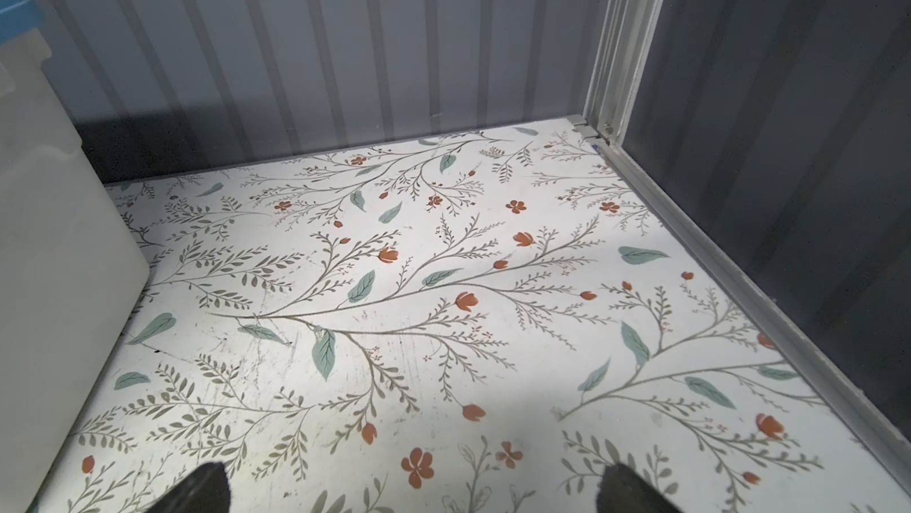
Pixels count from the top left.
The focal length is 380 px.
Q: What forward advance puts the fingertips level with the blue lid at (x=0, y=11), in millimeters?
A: Roughly 155 millimeters
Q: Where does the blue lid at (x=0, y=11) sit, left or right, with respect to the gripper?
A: Left
